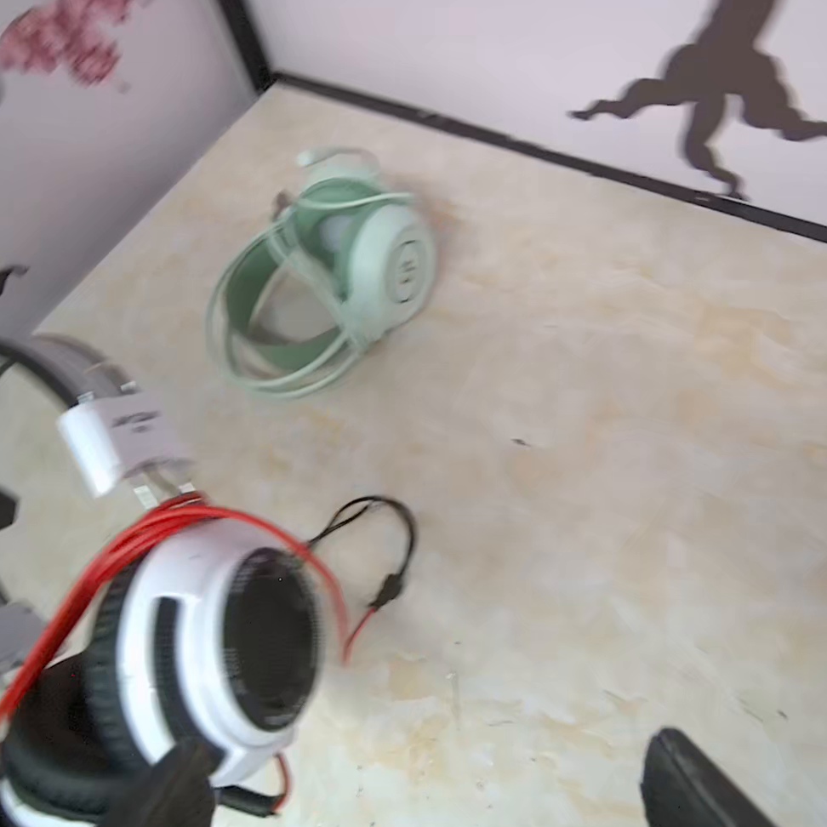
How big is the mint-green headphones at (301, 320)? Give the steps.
Real size ≈ 20.9 cm
Edge pixels: (255, 391), (387, 190)
Apparent size = √((387 - 255)² + (391 - 190)²) = 240 px
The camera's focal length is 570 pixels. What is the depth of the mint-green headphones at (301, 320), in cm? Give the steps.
Depth = focal length · real size / apparent size = 570 · 20.9 / 240 = 49.6 cm
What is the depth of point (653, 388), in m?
0.476
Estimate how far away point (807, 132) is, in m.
0.502
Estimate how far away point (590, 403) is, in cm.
48.0
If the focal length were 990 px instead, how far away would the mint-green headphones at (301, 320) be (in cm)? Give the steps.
Depth = focal length · real size / apparent size = 990 · 20.9 / 240 = 86.2 cm
